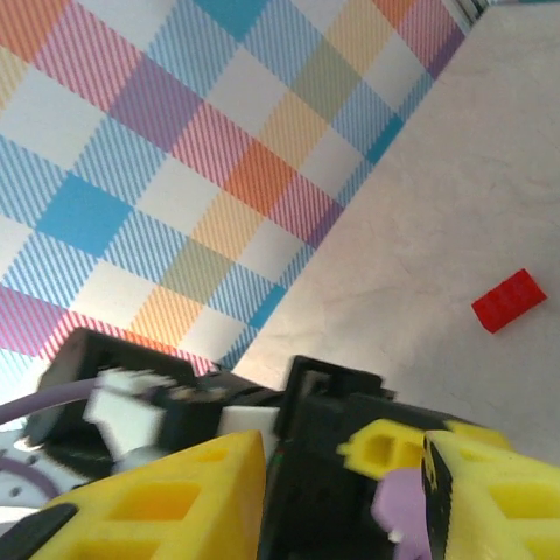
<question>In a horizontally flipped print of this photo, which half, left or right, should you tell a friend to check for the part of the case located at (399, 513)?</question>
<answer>Left</answer>
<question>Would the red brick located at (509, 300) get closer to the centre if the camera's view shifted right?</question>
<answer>Yes</answer>
